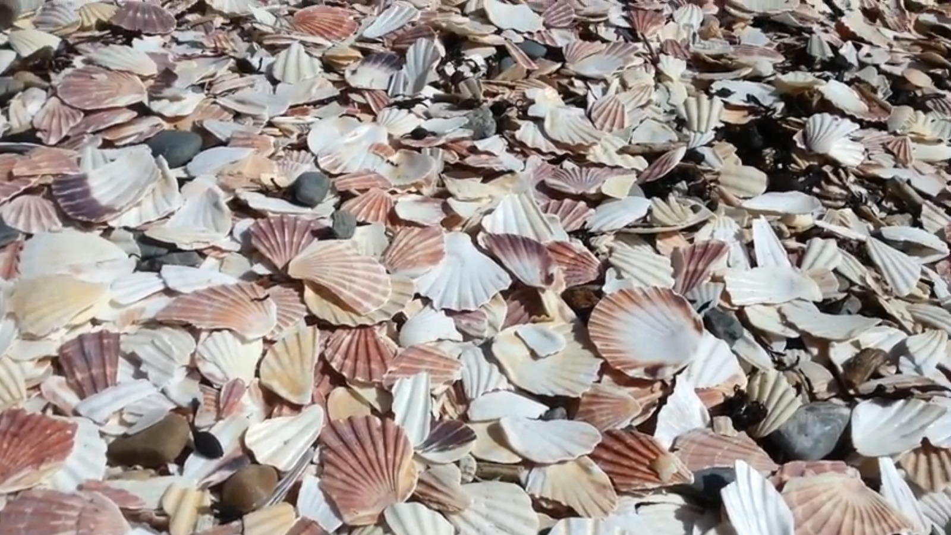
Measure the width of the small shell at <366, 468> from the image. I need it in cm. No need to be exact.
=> 9
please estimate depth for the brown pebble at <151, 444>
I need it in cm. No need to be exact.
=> 123
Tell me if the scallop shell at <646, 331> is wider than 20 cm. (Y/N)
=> N
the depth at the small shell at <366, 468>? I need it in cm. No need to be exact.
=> 123
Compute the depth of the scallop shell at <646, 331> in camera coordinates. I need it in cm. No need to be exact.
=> 136
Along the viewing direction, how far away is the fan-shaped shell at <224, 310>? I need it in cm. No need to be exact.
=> 132
